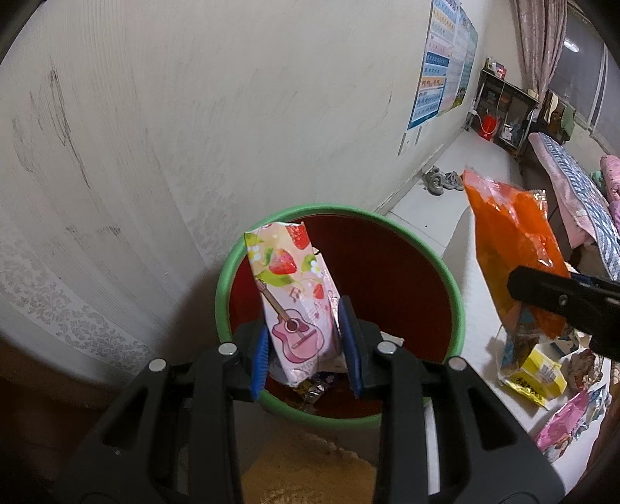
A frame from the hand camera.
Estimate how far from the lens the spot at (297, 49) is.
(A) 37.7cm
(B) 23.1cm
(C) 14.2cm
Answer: B
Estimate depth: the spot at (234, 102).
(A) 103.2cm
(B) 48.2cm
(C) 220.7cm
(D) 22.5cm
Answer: D
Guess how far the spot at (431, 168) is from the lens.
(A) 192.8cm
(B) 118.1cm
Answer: B
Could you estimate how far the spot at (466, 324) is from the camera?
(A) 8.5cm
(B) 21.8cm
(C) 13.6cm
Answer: B
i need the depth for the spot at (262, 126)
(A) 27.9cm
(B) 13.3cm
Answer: A
